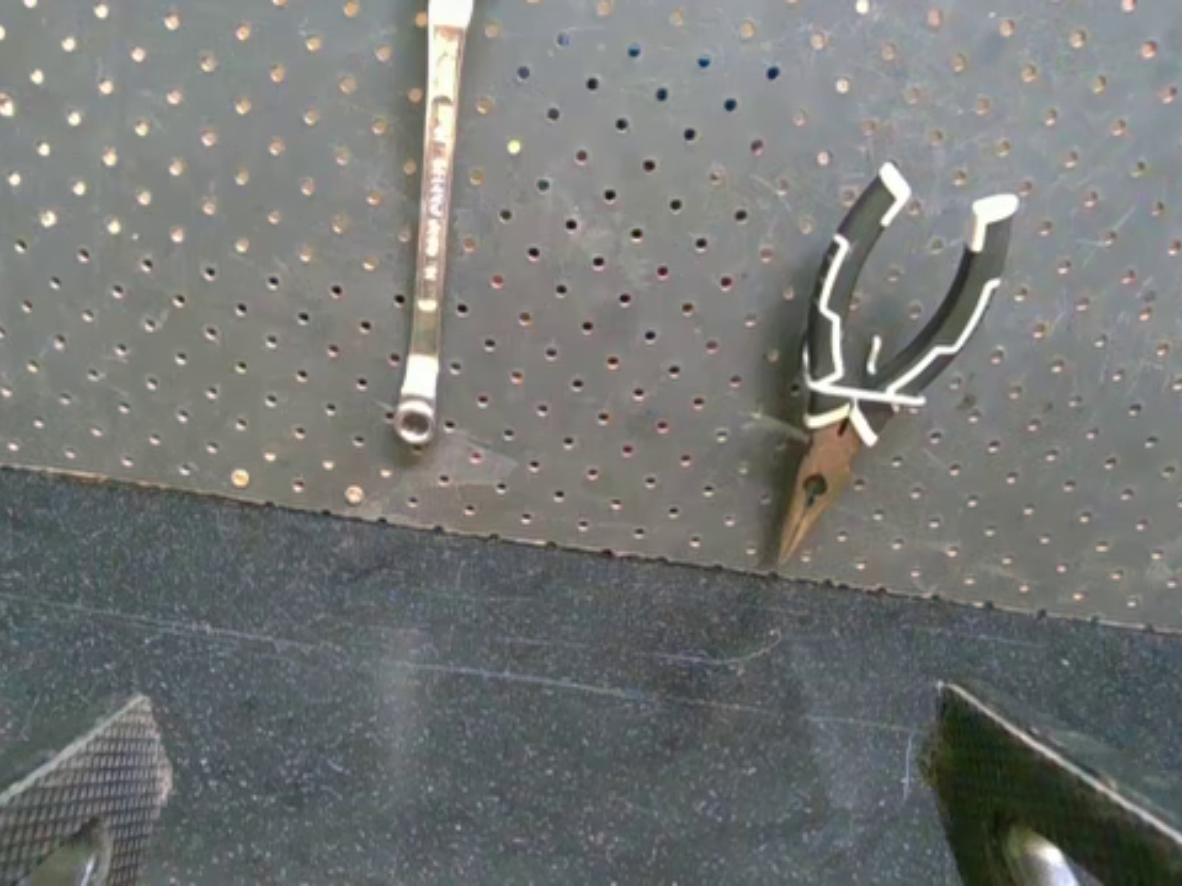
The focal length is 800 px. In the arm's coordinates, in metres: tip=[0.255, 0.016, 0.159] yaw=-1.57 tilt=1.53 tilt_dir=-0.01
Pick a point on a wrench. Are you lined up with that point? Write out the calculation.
Wrench: at (427, 222)
Where the gripper would land if lowered vertically: below the image
Offset right in the image: about -0.054 m
Offset up in the image: about 0.241 m
Image right, in the arm's axes = (cos(yaw), sin(yaw)) = (cos(-1.57), sin(-1.57)) = (0.001, -1.000)
Image up, in the arm's axes = (-sin(yaw), cos(yaw)) = (1.000, 0.001)
Move = offset right * image right + offset up * image up = -0.054 * (0.001, -1.000) + 0.241 * (1.000, 0.001) = (0.241, 0.054) m
Goal = tip + move = (0.255, 0.016) + (0.241, 0.054) = (0.496, 0.070) m
Length of the move = sqrt(0.241^2 + 0.054^2) = 0.247 m
Lined up (within 0.02 m)? 0.247 >= 0.02, so no
